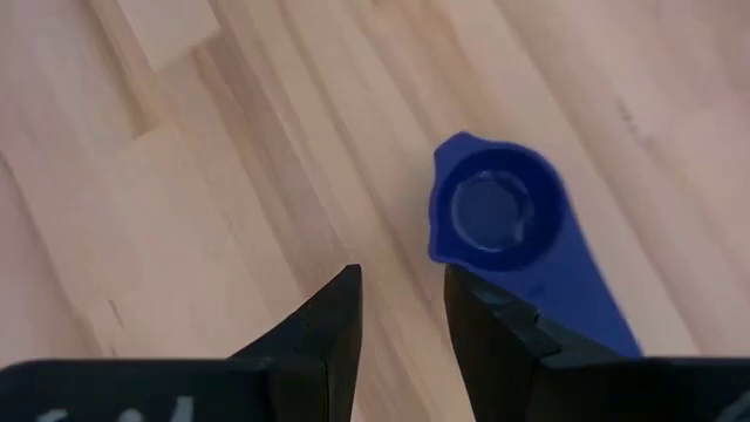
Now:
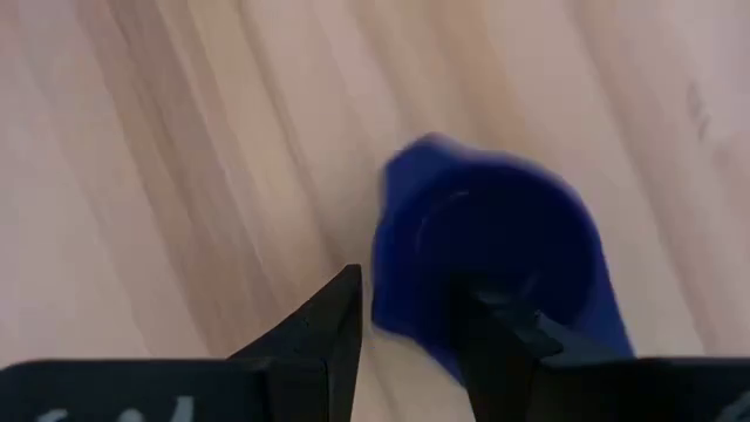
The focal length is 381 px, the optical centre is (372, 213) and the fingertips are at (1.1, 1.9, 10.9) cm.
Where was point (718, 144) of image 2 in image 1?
[649, 141]
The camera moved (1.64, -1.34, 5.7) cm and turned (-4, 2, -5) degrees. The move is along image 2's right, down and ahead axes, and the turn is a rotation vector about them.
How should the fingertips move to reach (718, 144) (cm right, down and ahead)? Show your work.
Same point in image 1: (649, 141)
Lens distortion: small
Without the rotation = (649, 141) rotated by (4, -2, 5) degrees = (639, 139)
Parallax in x = 639 − 718 = -79 px
Pixels from centre = 639 − 372 = 267 px
Depth = (focal length × move right − pixels from centre × move ahead) / parallax = (381 × 1.64 − 267 × 5.7) / (-79) = (624.84 − 1521.9) / (-79) = -897.06 / (-79) = 11.4 cm
Right of the camera = (x − centre x) × depth / focal length = (718 − 372) × 11.4 / 381 = 10.4 cm
Down from the camera = (y − centre y) × depth / focal length = (144 − 213) × 11.4 / 381 = -2.1 cm
From the fingertips = (right, down, depth) − fingertips = (10.4, -2.1, 11.4) − (1.1, 1.9, 10.9) = (9.3, -4.0, 0.5) cm
Would closing now pinch that exact spot? no
